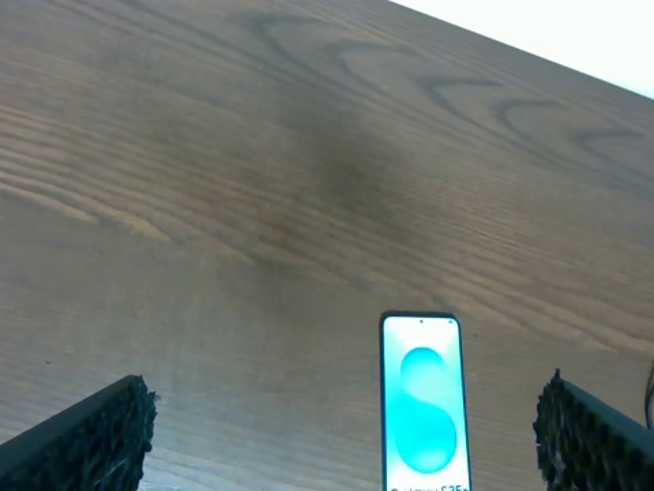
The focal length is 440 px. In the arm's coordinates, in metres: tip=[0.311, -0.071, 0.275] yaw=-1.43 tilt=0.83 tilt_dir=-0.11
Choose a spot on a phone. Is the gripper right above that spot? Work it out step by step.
Phone: pixel (425, 456)
Spot straight below the gripper: (253, 402)
Gap right in the picture ≈ 0.144 m
Gap up in the picture ≈ -0.042 m
Picture right, in the arm's axes = (cos(yaw), sin(yaw)) = (cos(-1.43), sin(-1.43)) = (0.140, -0.990)
Picture up, in the arm's axes = (-sin(yaw), cos(yaw)) = (0.990, 0.140)
Move = gap right × picture right + gap up × picture up = 0.144 × (0.140, -0.990) + (-0.042) × (0.990, 0.140) = (-0.021, -0.148) m
Target = tip + move = (0.311, -0.071) + (-0.021, -0.148) = (0.290, -0.219) m
Distance to move = √((-0.021)² + (-0.148)²) = 0.149 m
Lined up (within 0.02 m)? 0.149 ≥ 0.02, so no
